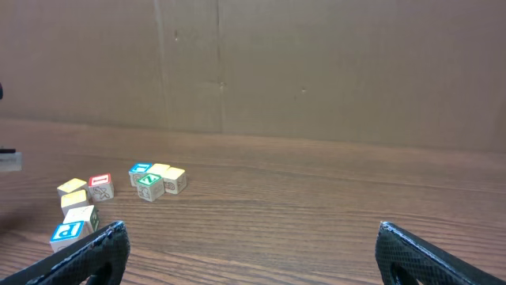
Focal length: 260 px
Q: To get my fingers lined up with the pale block at (100, 181), which way and how far do I move sideways (inches)?
A: Left 9.4 inches
Q: Does the small wooden block at (175, 175) lie left or right of the jaws?
A: Left
Q: gripper has to go right for the yellow block at (76, 197)? Answer yes or no.
A: No
Q: gripper pushed 25 inches where it points... still short of the small wooden block at (175, 175)? Answer yes or no.
A: No
Q: would 5.3 inches of forward travel leave the gripper short of the yellow block at (76, 197)
Answer yes or no.
A: Yes
